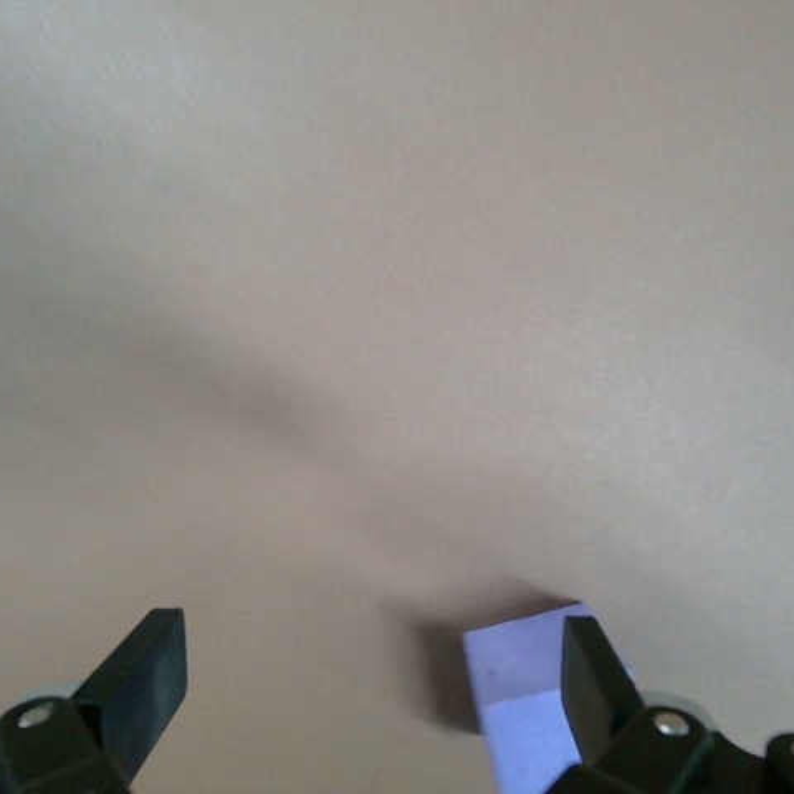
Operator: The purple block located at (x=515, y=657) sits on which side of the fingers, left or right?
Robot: Right.
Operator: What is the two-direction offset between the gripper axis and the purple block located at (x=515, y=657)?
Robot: 54mm right, 60mm down.
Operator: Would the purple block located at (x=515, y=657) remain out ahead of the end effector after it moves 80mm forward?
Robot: Yes.
